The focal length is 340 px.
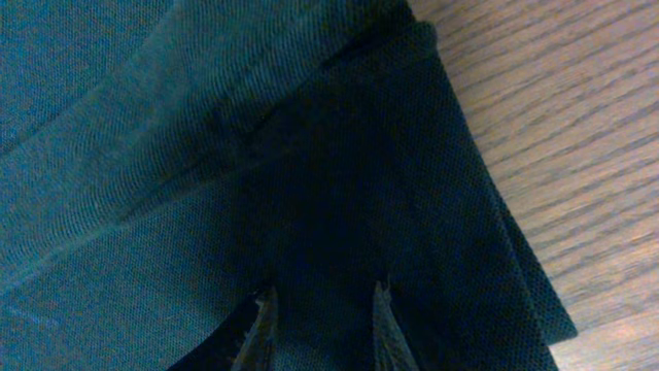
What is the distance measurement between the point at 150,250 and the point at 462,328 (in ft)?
0.31

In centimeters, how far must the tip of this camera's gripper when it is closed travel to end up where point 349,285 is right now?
0.9

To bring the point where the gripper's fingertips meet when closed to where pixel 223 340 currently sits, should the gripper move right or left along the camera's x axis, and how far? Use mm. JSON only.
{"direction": "left", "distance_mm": 20}

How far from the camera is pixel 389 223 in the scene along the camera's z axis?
94 mm

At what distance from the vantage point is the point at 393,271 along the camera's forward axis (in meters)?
0.10

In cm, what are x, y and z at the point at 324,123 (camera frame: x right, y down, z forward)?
(0.0, -1.7, 9.3)

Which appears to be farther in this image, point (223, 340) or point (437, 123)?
point (437, 123)

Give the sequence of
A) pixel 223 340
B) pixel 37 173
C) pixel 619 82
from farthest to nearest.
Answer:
pixel 37 173
pixel 619 82
pixel 223 340

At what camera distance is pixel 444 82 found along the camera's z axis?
3.43 inches

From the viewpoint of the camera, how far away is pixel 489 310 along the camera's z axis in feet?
0.29

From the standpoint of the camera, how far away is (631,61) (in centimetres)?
8.5

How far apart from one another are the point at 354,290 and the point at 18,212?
0.11 metres

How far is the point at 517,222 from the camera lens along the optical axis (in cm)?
9.2

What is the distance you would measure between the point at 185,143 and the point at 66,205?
0.05 metres

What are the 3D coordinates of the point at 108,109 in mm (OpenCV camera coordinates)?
(-66, -23, 101)

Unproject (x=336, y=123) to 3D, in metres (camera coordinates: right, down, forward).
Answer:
(0.003, -0.017, 0.093)

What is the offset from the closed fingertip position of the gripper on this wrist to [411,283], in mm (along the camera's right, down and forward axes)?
(24, -6, 0)

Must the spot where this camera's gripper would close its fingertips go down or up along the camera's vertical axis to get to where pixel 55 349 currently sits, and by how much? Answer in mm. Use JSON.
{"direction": "down", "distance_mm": 22}

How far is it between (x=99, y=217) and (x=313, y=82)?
3.08 inches

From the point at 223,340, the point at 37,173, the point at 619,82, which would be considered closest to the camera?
the point at 223,340

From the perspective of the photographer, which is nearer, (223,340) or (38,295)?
(223,340)

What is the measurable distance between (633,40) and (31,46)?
0.17 meters

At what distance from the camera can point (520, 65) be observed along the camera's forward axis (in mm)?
87

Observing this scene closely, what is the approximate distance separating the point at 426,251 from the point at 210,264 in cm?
6.5

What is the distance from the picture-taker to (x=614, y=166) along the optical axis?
0.09 metres

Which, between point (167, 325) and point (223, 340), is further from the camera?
point (167, 325)

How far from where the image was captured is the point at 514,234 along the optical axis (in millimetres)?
91
